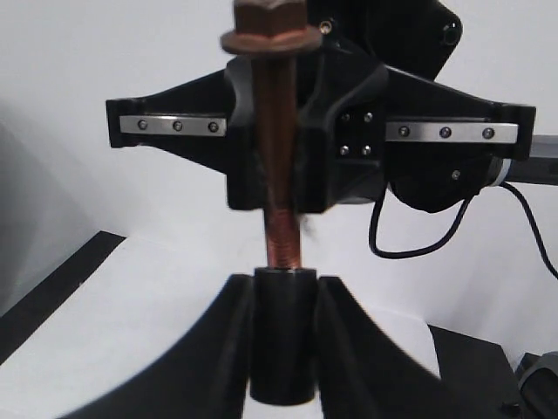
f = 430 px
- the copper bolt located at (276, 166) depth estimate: 94 millimetres
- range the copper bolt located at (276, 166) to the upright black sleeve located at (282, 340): 42 millimetres
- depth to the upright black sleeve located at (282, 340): 103 millimetres
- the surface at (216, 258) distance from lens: 791 millimetres
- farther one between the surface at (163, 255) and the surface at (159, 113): the surface at (163, 255)
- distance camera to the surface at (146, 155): 719 millimetres
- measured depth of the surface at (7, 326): 558 millimetres
